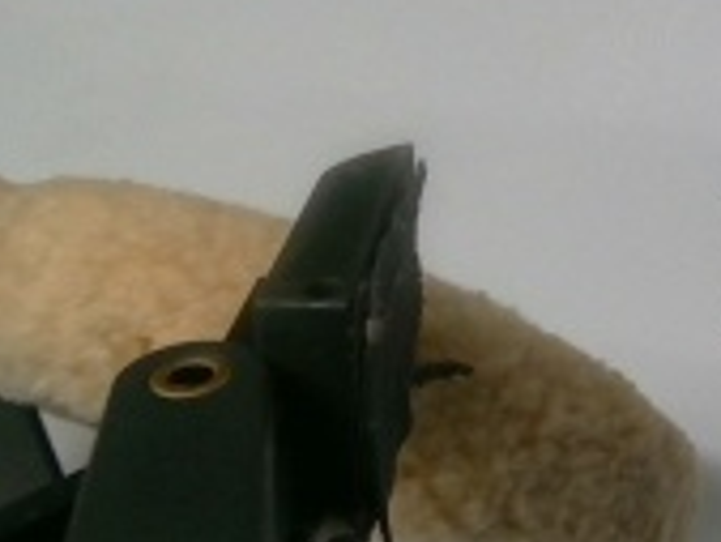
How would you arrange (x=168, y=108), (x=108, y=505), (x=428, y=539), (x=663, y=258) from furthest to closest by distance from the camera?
1. (x=168, y=108)
2. (x=663, y=258)
3. (x=428, y=539)
4. (x=108, y=505)

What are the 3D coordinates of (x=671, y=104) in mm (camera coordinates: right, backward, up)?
(100, -283, 53)

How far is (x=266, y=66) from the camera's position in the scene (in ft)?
1.27

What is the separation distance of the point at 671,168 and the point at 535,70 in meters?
0.07

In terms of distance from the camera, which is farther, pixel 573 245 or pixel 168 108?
pixel 168 108

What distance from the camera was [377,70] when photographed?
0.36 meters

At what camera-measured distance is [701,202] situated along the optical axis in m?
0.25

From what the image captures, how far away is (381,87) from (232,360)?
11.20 inches

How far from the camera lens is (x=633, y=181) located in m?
0.27

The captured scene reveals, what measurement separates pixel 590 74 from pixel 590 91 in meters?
0.01

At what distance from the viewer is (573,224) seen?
26.6 cm

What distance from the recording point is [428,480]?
10.2cm

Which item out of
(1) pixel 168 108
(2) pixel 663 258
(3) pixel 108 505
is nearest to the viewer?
(3) pixel 108 505

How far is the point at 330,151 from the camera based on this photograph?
33.2 centimetres

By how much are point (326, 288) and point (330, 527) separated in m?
0.02

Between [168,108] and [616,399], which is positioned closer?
[616,399]

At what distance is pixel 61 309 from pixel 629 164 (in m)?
0.20

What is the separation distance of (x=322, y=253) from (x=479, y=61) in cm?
27.0

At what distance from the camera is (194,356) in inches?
2.96

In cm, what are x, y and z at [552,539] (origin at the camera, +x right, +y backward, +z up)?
(2.3, -11.1, -3.2)

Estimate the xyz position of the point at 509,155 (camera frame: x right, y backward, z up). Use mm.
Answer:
(49, -296, 37)

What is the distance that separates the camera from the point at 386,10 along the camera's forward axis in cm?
38.4
